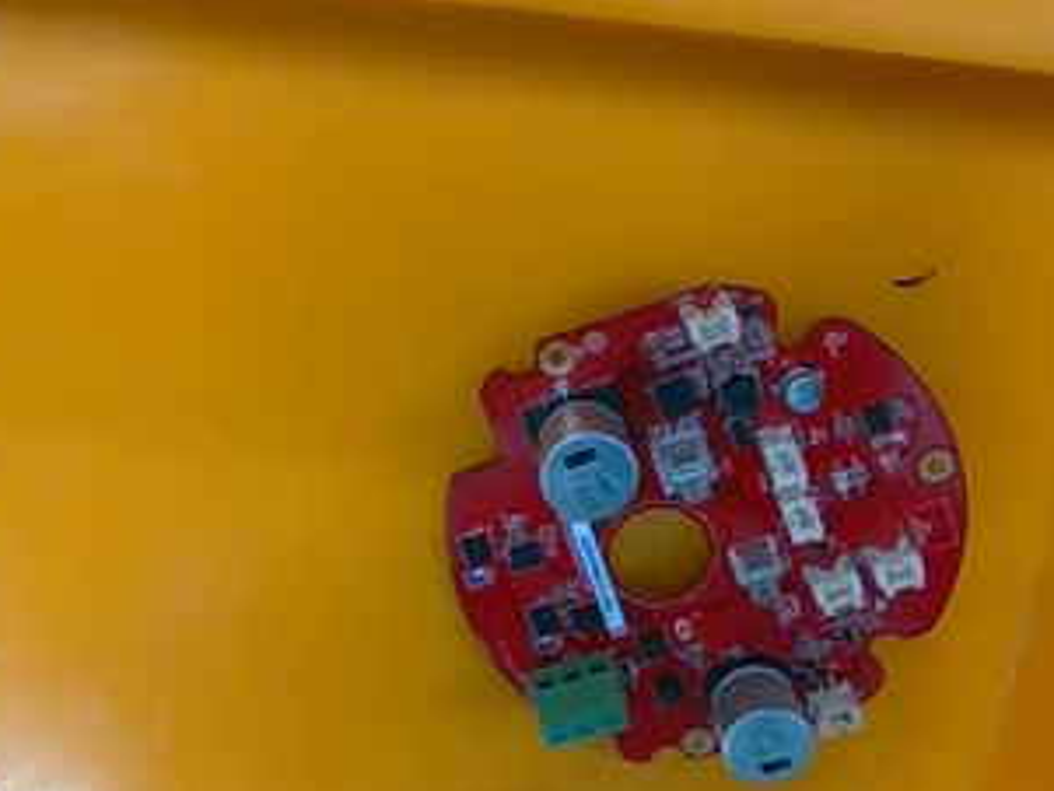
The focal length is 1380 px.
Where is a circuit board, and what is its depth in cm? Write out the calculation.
Position in the image: (828, 495)
Edges: (453, 556), (963, 483)
Apparent size = sqrt((963 - 453)**2 + (556 - 483)**2) = 515 px
Physical size ~ 9.0 cm
Distance from the camera = focal length * physical size / apparent size = 1380 * 9.0 / 515 = 24.1 cm
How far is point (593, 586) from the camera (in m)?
0.252
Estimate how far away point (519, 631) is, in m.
0.256
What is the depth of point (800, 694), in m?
0.255
